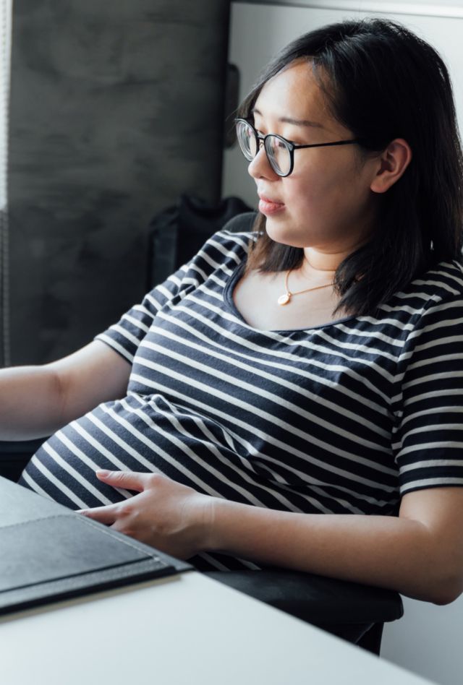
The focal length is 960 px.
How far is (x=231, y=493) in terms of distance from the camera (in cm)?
124

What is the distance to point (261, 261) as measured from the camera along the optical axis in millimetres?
1512

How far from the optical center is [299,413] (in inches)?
48.7

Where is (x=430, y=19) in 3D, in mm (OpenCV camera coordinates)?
(396, -643, 1900)

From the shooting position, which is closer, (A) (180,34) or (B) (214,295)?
(B) (214,295)

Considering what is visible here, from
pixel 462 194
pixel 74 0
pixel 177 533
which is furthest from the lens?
pixel 74 0

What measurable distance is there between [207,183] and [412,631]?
1443mm

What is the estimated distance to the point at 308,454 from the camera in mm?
1240

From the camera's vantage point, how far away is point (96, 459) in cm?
131

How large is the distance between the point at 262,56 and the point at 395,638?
4.92 ft

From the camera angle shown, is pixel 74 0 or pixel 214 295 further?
pixel 74 0

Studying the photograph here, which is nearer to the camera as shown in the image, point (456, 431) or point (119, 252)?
point (456, 431)

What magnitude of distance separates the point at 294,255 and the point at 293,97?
0.28m

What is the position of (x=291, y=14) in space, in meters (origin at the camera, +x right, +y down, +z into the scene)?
(0.15, -0.82, 2.39)

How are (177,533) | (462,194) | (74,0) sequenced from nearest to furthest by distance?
(177,533)
(462,194)
(74,0)

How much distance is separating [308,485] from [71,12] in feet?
5.59

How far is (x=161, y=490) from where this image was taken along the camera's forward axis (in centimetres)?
116

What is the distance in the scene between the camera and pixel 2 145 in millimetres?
2482

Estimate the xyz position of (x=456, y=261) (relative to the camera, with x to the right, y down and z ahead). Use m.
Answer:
(0.32, -0.11, 1.34)

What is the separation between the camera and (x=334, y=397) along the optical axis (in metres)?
1.23

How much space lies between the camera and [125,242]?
271 cm

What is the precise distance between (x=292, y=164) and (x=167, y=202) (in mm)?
1474

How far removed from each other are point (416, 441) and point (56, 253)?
166 centimetres
